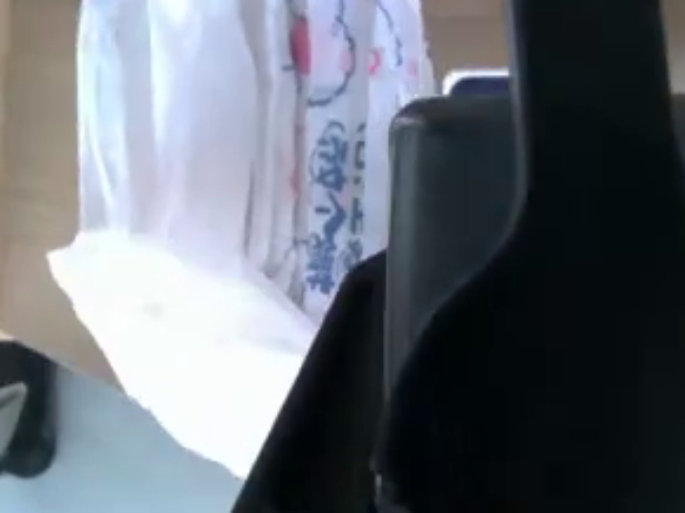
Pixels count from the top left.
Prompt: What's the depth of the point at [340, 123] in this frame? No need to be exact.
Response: The point at [340, 123] lies at roughly 48 centimeters from the camera.

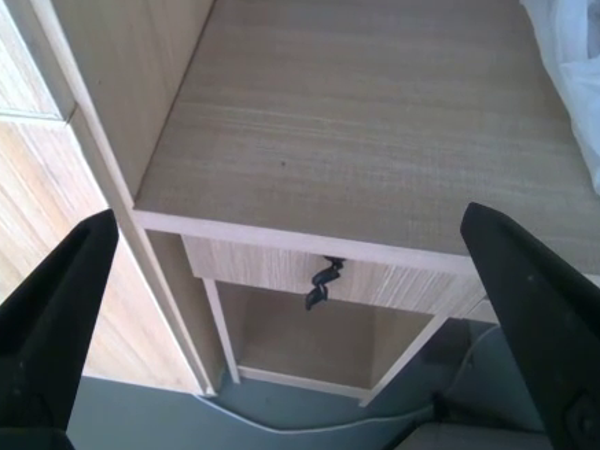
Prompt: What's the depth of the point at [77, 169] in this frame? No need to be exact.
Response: The point at [77, 169] lies at roughly 32 centimeters from the camera.

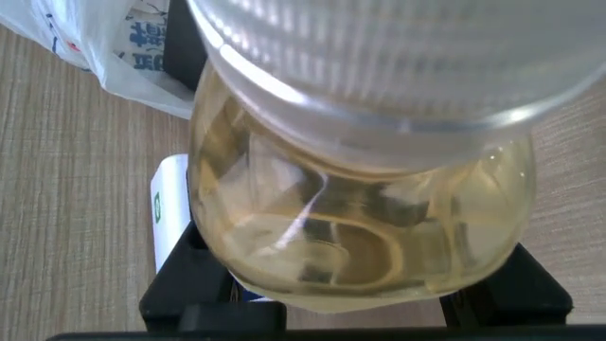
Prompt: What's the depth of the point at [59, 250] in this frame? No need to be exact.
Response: The point at [59, 250] lies at roughly 19 centimeters from the camera.

